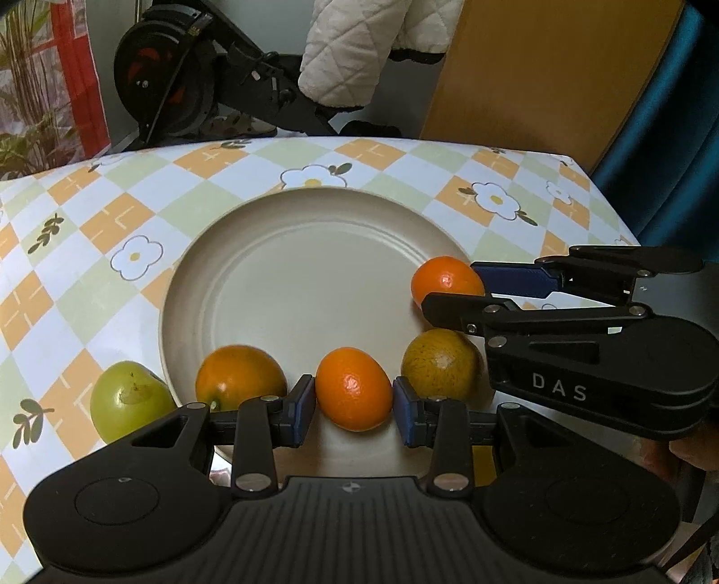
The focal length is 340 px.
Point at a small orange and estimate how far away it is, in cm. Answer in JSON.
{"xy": [353, 389], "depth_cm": 14.1}
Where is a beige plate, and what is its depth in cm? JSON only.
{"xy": [279, 252], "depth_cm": 21.9}
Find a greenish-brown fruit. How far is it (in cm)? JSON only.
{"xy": [441, 362], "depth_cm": 15.6}
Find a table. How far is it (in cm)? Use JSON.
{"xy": [90, 234], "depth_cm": 21.3}
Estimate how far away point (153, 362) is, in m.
0.17
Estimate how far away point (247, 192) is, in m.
0.26
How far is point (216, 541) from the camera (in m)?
0.04
